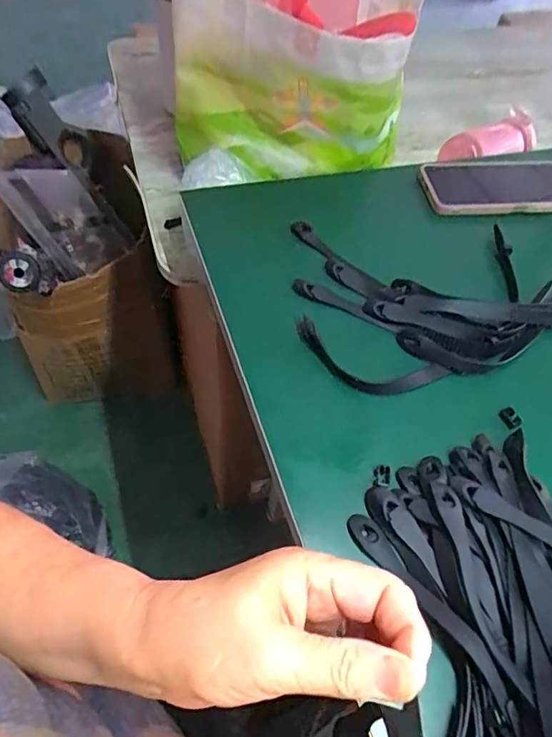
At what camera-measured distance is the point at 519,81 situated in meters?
1.024

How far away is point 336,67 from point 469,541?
45.6cm

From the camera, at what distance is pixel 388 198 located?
623mm

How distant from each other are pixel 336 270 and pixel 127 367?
32.31 inches

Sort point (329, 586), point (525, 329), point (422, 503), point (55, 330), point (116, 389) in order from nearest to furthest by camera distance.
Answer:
1. point (329, 586)
2. point (422, 503)
3. point (525, 329)
4. point (55, 330)
5. point (116, 389)

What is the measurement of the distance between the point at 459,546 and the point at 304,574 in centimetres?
14.3

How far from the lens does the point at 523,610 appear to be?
0.982 ft

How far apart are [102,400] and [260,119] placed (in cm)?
84.6

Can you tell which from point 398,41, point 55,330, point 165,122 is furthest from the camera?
point 55,330

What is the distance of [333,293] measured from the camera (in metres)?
0.483

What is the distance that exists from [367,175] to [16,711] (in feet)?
1.971

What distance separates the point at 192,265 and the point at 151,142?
0.832 ft

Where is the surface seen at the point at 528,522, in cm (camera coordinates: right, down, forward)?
(16.6, 10.2, 33.6)

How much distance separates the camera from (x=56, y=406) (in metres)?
1.266

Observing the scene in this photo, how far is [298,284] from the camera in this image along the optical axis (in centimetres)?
48.6

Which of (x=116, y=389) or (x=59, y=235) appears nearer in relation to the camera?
(x=59, y=235)

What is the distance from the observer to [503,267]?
564mm

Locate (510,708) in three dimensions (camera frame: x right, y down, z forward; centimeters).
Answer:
(12.9, 18.7, 27.1)

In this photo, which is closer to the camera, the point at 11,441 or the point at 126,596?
the point at 126,596

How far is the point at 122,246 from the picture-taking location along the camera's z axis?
3.989 feet

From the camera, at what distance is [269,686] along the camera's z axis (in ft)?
0.646

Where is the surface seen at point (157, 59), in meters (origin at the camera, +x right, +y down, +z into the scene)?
(-0.204, -0.522, 0.950)

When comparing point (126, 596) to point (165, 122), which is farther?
point (165, 122)
